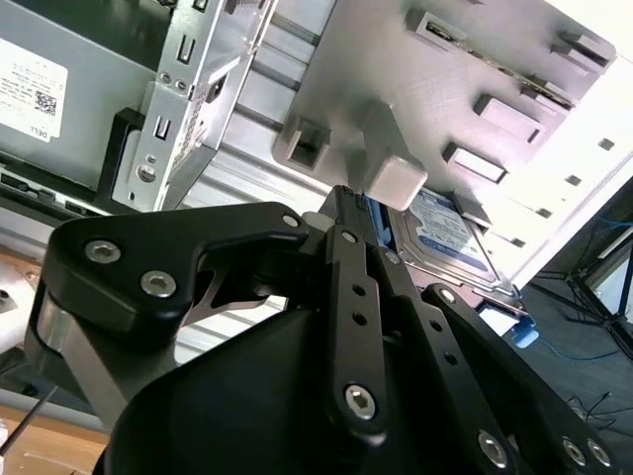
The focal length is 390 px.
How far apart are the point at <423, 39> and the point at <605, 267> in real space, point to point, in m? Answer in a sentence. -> The vector from the point at <423, 39> to the point at <605, 267> has a length of 1.295 m.
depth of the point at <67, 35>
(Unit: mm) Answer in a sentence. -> In this image, the depth of the point at <67, 35> is roughly 176 mm.
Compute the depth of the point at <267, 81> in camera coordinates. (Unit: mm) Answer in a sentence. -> The point at <267, 81> has a depth from the camera of 333 mm.
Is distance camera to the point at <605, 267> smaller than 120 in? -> Yep
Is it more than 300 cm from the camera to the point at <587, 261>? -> Nope
